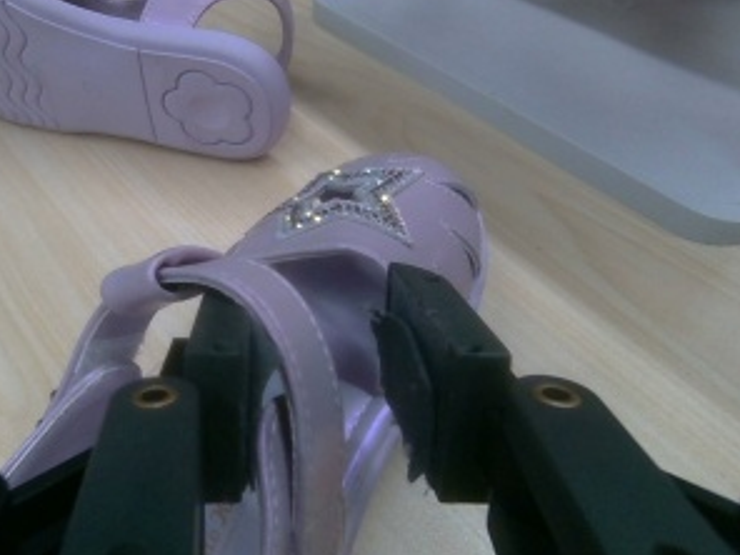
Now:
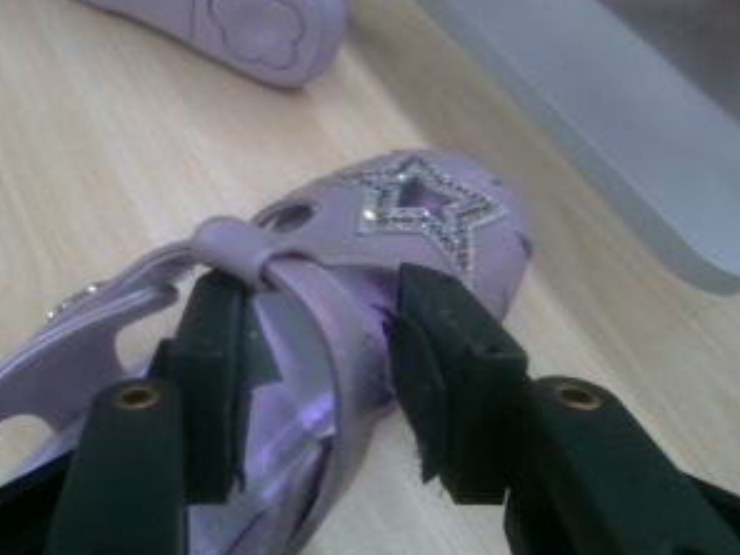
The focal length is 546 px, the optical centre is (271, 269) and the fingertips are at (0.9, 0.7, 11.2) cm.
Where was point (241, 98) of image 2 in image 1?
[212, 179]
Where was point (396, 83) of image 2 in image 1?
[356, 127]
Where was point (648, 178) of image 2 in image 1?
[623, 151]
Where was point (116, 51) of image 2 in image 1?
[91, 166]
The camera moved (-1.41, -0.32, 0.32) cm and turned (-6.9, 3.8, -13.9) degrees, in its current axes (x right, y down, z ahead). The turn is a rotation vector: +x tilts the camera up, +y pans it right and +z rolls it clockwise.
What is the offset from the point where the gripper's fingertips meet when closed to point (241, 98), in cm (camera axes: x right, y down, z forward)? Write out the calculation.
Same point in image 1: (212, 179)
Lens distortion: small
Without the rotation = (212, 179) rotated by (6.9, -3.8, 13.9) degrees = (206, 93)
Parallax in x = 206 - 241 = -35 px
Pixels from centre = 206 - 271 = -65 px
Depth = (focal length * move right - pixels from centre * move ahead) / parallax = (546 * (-1.41) - (-65) * 0.32) / (-35) = (-769.86 - (-20.8)) / (-35) = -749.06 / (-35) = 21.4 cm
Right of the camera = (x - centre x) * depth / focal length = (241 - 271) * 21.4 / 546 = -1.2 cm
Down from the camera = (y - centre y) * depth / focal length = (98 - 269) * 21.4 / 546 = -6.7 cm
Offset = (right, down, depth) - fingertips = (-1.2, -6.7, 21.4) - (0.9, 0.7, 11.2) = (-2.1, -7.4, 10.2) cm
Would the fingertips close on that exact spot? no
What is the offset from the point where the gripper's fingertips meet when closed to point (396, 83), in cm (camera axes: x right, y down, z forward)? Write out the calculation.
Same point in image 1: (356, 127)
Lens distortion: small
Without the rotation = (356, 127) rotated by (6.9, -3.8, 13.9) degrees = (362, 78)
Parallax in x = 362 - 396 = -34 px
Pixels from centre = 362 - 271 = 91 px
Depth = (focal length * move right - pixels from centre * move ahead) / parallax = (546 * (-1.41) - 91 * 0.32) / (-34) = (-769.86 - 29.12) / (-34) = -798.98 / (-34) = 23.5 cm
Right of the camera = (x - centre x) * depth / focal length = (396 - 271) * 23.5 / 546 = 5.4 cm
Down from the camera = (y - centre y) * depth / focal length = (83 - 269) * 23.5 / 546 = -8.0 cm
Offset = (right, down, depth) - fingertips = (5.4, -8.0, 23.5) - (0.9, 0.7, 11.2) = (4.5, -8.7, 12.3) cm
Would the fingertips close on that exact spot? no
